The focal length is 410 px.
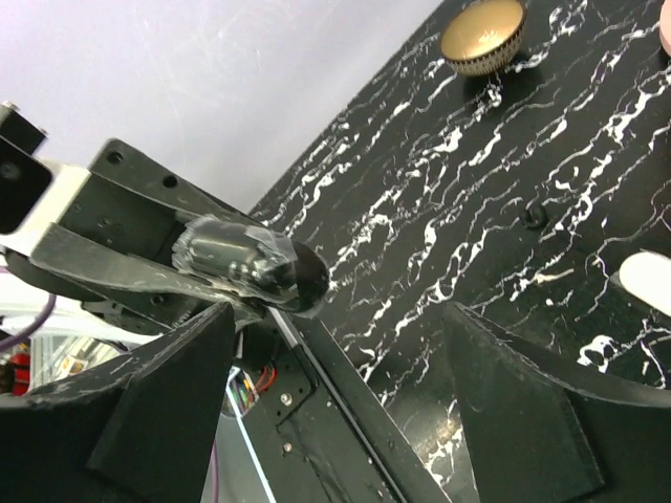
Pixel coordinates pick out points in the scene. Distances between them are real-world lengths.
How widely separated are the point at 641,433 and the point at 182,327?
105 millimetres

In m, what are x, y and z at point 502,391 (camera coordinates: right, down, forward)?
(0.037, 0.031, 0.092)

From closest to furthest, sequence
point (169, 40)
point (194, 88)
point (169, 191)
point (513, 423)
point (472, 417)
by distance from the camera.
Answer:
point (513, 423) → point (472, 417) → point (169, 191) → point (169, 40) → point (194, 88)

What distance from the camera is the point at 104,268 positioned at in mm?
192

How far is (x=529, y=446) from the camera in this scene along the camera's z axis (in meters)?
0.079

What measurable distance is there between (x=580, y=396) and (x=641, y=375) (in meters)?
0.347

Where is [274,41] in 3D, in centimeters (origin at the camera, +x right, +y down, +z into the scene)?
(-10.2, -33.3, 63.3)

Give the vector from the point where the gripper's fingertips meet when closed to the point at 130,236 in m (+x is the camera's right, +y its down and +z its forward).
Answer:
(-0.110, -0.030, 0.069)

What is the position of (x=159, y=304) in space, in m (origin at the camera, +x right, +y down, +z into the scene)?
(-0.094, 0.025, 0.213)

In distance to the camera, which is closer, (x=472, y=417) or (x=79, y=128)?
(x=472, y=417)

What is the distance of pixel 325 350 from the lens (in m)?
0.514

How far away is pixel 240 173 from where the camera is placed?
72.7 cm

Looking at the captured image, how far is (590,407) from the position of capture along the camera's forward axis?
0.059 metres

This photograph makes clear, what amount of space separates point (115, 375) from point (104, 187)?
0.542 feet

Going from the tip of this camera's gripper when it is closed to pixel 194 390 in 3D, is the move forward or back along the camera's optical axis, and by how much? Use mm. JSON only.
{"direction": "back", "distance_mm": 41}

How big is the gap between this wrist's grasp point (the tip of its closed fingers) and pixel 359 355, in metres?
0.348

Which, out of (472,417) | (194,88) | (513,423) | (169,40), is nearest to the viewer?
(513,423)

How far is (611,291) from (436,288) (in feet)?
0.549

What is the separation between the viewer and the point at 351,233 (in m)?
0.574

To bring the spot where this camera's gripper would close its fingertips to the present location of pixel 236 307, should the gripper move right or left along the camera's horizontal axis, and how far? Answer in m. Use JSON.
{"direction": "left", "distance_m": 0.040}

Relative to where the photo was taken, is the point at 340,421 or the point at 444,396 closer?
the point at 444,396

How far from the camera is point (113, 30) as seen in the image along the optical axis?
20.89 inches

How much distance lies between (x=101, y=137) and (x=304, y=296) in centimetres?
58.8

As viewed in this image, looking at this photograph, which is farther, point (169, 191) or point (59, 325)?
point (59, 325)

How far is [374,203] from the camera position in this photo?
57.4cm

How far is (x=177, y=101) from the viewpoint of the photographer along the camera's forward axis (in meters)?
0.615

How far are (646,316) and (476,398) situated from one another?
32.5 cm
